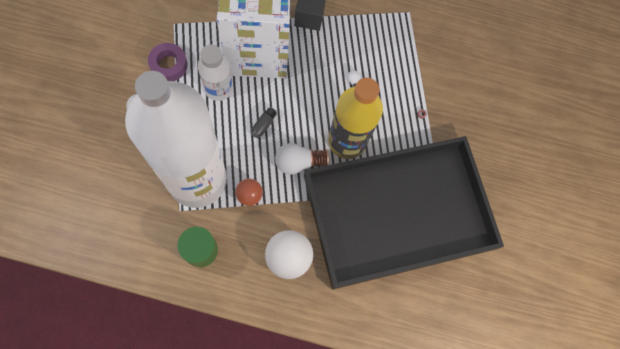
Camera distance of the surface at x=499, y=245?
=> It's 75.9 cm away.
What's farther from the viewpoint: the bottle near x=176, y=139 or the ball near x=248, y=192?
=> Looks like the ball.
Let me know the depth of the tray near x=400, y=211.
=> I'd estimate 79.1 cm.
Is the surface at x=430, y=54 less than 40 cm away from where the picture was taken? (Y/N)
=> N
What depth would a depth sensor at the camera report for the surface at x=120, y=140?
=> The camera is 79.8 cm from the surface at x=120, y=140.
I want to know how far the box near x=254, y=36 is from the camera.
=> Maybe 72.6 cm.
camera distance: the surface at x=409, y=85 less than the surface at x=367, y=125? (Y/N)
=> N
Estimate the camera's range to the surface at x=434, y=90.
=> That's 85.9 cm.
